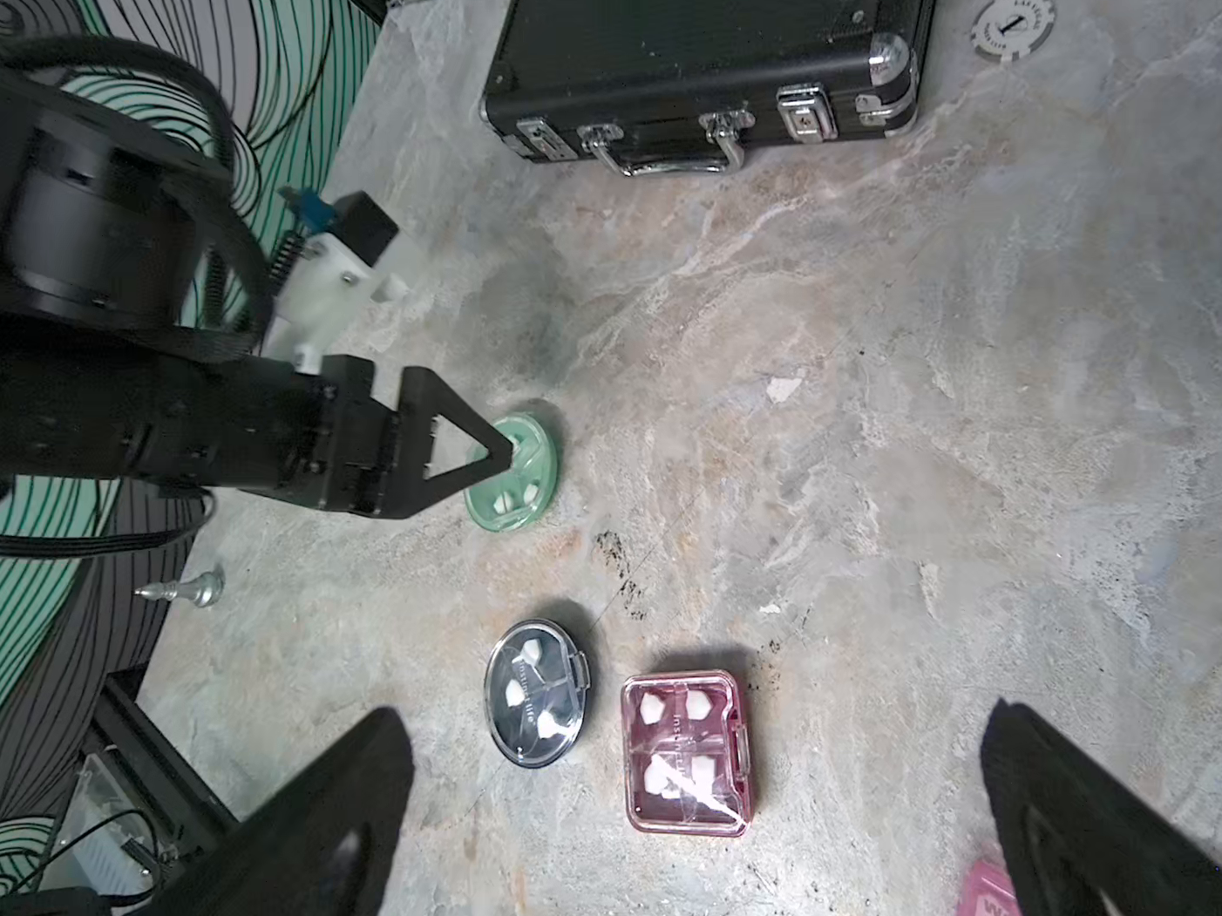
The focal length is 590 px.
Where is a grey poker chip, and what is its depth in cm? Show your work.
Location: (1010, 24)
Opposite edges: (989, 1), (1037, 48)
Size in the image = √((1037 − 989)² + (48 − 1)²) = 67 px
True size ≈ 4.0 cm
Distance = focal length × true size ÷ size in the image = 590 × 4.0 ÷ 67 = 35.2 cm
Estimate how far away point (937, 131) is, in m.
0.332
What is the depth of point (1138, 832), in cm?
6.7
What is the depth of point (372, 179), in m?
0.580
